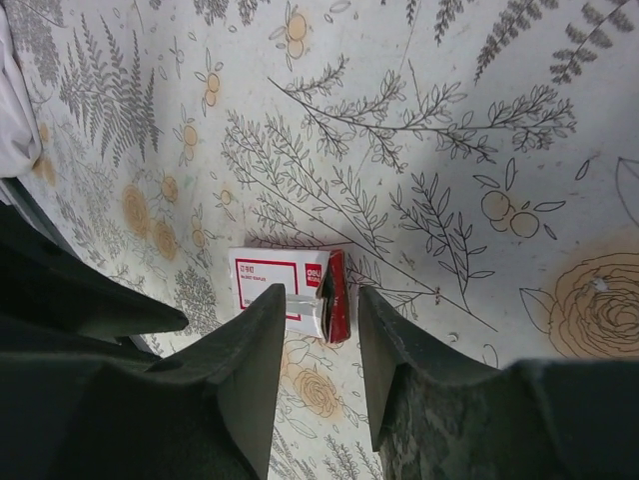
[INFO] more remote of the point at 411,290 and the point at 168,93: point at 168,93
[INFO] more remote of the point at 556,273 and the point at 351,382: point at 351,382
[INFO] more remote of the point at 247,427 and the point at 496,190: point at 496,190
